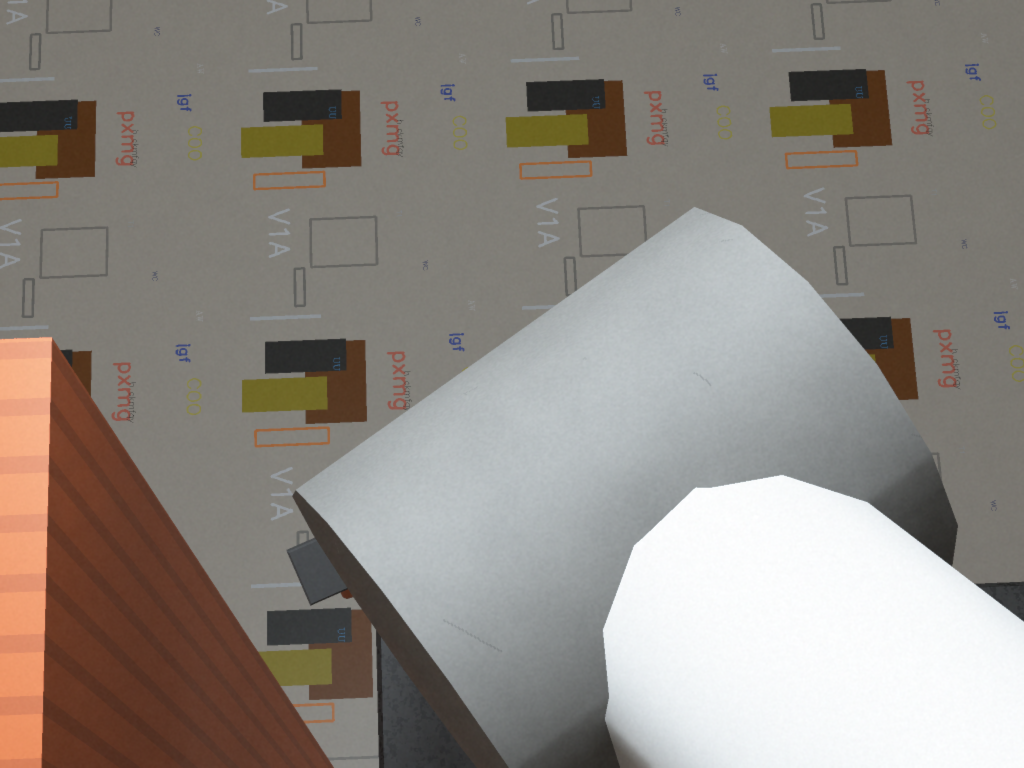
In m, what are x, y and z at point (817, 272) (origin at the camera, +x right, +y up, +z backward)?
(0.259, 0.094, -1.801)

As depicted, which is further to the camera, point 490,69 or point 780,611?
point 490,69

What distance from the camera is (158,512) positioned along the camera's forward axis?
26.71 inches

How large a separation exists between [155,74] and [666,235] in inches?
58.77

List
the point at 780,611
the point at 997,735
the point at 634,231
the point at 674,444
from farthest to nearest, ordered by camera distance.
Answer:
the point at 634,231
the point at 674,444
the point at 780,611
the point at 997,735

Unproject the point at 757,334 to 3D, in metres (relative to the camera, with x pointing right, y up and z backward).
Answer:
(0.046, 0.009, -0.395)

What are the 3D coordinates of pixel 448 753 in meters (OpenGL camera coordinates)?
(-0.024, -0.137, -0.791)

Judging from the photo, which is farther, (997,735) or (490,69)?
(490,69)

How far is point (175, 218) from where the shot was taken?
1817mm

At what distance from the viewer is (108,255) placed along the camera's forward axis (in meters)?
1.807

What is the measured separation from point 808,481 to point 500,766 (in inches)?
3.07

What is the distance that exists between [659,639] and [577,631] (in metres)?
0.016

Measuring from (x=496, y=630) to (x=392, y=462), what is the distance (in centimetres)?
4.1

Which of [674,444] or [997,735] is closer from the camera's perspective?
[997,735]

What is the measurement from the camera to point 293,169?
183.0 centimetres

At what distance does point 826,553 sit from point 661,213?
4.781ft

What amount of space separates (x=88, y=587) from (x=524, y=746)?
21.0 centimetres

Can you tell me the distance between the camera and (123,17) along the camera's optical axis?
1874 mm

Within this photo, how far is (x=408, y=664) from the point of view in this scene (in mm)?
442

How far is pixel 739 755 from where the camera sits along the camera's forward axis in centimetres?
35.8

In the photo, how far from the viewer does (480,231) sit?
5.947 ft

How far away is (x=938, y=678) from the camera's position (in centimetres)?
34.7

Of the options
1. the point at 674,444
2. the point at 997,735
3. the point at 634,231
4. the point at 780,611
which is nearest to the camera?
the point at 997,735
